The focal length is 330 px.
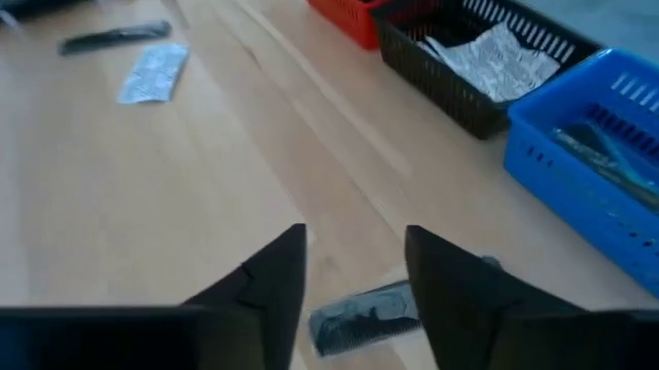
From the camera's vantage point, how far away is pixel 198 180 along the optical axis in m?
0.272

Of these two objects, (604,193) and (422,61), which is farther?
(422,61)

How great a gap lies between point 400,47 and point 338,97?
0.227ft

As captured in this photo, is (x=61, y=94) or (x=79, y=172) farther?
(x=61, y=94)

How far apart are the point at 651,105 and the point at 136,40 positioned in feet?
1.612

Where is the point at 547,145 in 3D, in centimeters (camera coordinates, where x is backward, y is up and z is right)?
(-20.4, 2.3, 13.5)

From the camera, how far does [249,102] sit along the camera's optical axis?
319 millimetres

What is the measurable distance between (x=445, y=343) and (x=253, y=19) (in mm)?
411

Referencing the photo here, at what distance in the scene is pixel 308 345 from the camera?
0.199 m

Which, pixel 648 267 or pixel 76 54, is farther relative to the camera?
pixel 76 54

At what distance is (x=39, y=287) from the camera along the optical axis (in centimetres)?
23.0

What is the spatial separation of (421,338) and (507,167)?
142mm

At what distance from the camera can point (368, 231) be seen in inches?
9.35

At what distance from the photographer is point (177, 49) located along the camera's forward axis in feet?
1.213

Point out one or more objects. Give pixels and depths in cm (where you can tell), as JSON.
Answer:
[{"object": "dark sachet", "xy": [362, 310], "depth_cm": 20.7}, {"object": "packet", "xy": [154, 71], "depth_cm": 35.1}, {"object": "blue bin", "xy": [592, 169]}, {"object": "dark tube", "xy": [113, 38], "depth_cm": 39.4}, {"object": "black bin", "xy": [476, 63], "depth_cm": 30.7}]

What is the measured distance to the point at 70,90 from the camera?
347mm

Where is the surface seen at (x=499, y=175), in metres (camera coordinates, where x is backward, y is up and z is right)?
(-0.255, 0.006, 0.132)

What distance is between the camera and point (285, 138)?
0.953 ft
